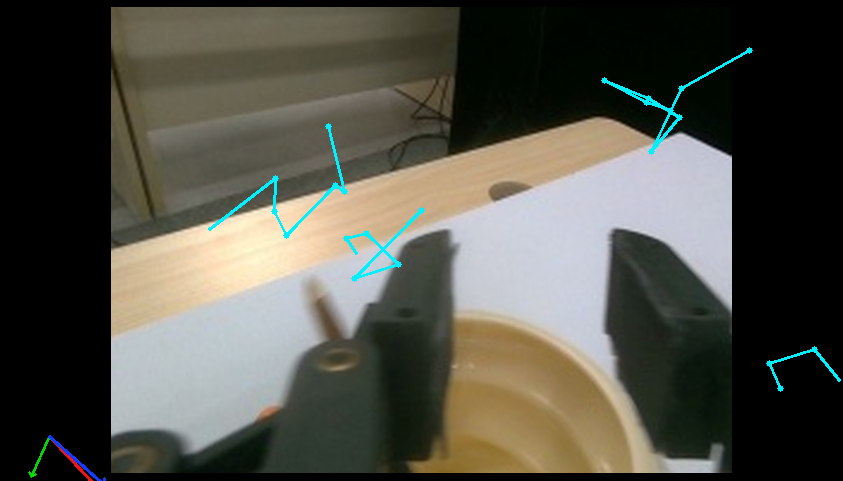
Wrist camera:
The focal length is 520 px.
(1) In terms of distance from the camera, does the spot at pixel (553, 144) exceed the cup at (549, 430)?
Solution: yep
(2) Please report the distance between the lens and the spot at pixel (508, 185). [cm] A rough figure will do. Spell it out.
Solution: forty-six centimetres
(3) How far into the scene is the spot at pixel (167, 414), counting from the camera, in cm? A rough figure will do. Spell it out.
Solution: twenty-three centimetres
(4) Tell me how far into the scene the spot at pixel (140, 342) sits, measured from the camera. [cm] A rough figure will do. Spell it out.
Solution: twenty-six centimetres
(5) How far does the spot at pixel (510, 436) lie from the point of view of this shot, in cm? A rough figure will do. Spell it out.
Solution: seventeen centimetres
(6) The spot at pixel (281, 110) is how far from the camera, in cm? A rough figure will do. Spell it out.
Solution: one hundred sixty-four centimetres
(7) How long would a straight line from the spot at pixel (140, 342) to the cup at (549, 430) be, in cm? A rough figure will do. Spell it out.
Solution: twenty centimetres
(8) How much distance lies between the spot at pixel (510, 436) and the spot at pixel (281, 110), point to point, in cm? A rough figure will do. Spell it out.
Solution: one hundred sixty centimetres
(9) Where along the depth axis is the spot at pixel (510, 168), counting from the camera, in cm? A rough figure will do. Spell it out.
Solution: forty-nine centimetres
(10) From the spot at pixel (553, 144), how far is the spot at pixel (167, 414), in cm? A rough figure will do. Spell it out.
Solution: forty-four centimetres
